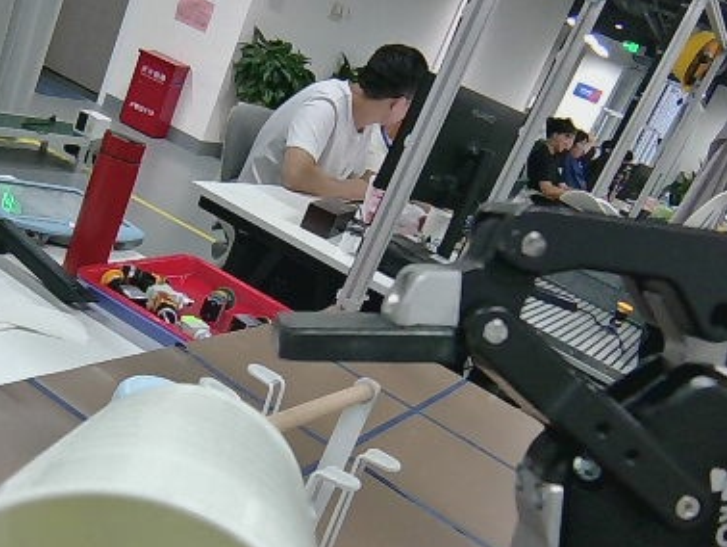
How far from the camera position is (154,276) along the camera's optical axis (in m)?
1.334

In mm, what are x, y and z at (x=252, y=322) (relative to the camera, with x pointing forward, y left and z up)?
(1356, 169, -75)

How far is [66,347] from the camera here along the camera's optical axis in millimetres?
1081

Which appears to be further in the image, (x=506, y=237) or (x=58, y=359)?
(x=58, y=359)

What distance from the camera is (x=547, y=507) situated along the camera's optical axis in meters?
0.194

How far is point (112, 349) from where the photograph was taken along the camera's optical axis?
3.703 ft

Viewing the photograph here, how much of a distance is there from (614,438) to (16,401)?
0.685 meters

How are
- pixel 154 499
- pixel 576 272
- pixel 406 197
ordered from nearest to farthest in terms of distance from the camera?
pixel 154 499, pixel 576 272, pixel 406 197

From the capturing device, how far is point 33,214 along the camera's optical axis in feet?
4.543

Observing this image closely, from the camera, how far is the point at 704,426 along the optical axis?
0.198 meters

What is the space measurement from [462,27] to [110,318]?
645 millimetres

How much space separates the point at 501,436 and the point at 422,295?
1069mm

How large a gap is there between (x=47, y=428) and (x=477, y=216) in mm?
644

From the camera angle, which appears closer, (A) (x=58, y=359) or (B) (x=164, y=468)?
(B) (x=164, y=468)

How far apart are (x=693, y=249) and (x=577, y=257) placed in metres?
0.025

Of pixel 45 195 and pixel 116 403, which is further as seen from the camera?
pixel 45 195

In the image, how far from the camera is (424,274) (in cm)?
18.9

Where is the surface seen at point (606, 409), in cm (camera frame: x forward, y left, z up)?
(19.0, -5.0, -2.8)

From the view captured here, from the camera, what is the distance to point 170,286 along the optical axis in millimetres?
1329

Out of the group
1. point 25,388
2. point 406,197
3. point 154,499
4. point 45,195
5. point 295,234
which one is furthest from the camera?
point 295,234

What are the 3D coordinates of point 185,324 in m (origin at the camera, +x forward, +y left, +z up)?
(1.241, 0.251, -0.071)

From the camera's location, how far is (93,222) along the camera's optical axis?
4.197ft
